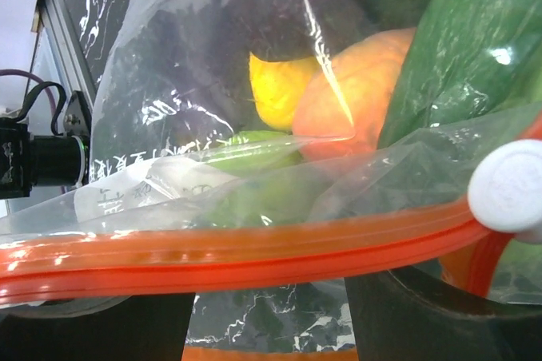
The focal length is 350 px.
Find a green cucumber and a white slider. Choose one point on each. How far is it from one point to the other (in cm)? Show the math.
Green cucumber: at (484, 35), depth ≈ 10.6 cm
White slider: at (532, 197), depth ≈ 7.2 cm
Difference across the image ≈ 5.0 cm
Depth difference = 10.6 - 7.2 = 3.4 cm
Distance = sqrt(difference across the image^2 + depth difference^2) = sqrt(5.0^2 + 3.4^2) = 6.0 cm
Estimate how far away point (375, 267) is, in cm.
8.1
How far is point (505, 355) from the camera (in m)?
0.049
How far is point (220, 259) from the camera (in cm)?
7.7
